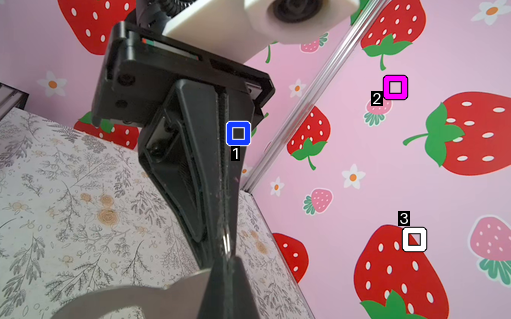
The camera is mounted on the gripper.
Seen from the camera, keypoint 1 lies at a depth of 131 millimeters.
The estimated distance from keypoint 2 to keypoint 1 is 699 millimeters.
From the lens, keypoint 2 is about 696 millimeters away.
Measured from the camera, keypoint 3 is 581 millimeters away.
